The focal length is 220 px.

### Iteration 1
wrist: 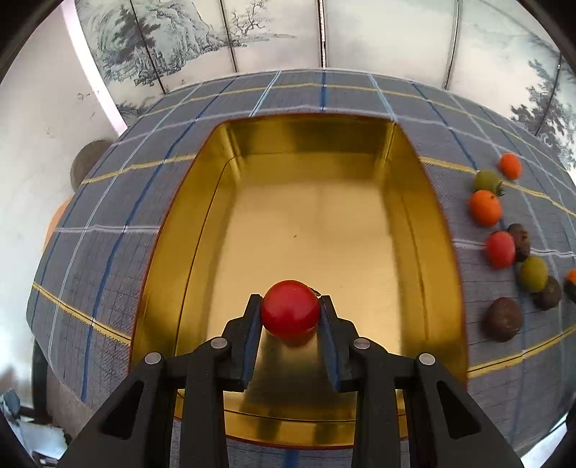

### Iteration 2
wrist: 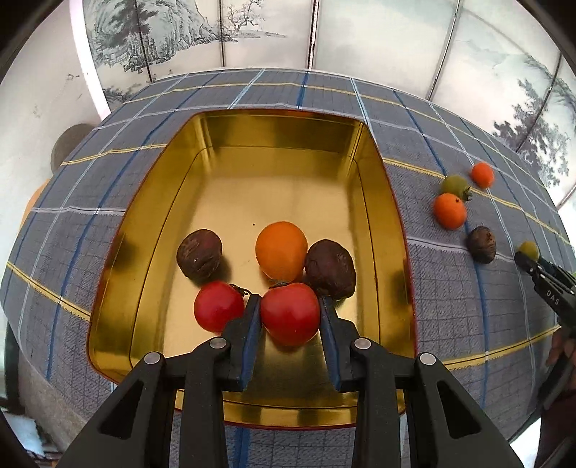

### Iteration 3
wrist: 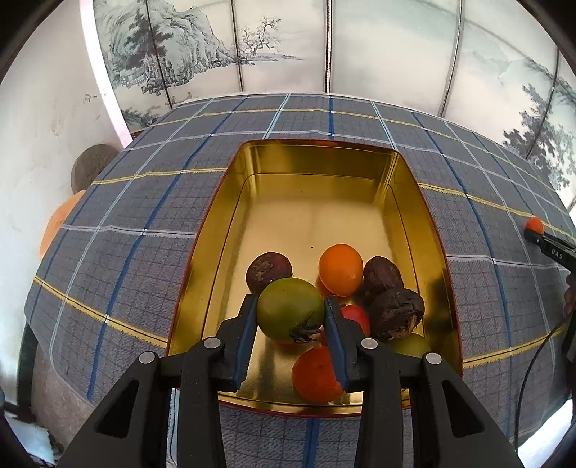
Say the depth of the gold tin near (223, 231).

0.196m

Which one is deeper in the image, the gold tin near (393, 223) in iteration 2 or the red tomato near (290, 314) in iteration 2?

The gold tin

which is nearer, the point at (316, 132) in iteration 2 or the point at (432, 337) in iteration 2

The point at (432, 337) in iteration 2

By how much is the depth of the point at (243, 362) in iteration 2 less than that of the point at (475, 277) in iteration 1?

0.064m

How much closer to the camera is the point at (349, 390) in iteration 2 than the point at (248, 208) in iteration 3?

0.164m

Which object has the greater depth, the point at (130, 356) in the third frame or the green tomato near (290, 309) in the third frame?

The point at (130, 356) in the third frame

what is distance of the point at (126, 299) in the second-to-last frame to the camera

0.119m

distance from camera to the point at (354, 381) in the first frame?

0.064m

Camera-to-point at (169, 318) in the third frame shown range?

0.161m

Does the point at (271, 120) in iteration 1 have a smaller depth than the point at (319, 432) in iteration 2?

Nope

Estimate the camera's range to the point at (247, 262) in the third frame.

0.190m

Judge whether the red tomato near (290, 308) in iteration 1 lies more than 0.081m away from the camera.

Yep

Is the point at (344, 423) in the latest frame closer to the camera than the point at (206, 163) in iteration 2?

Yep

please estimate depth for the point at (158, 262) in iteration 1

0.121m

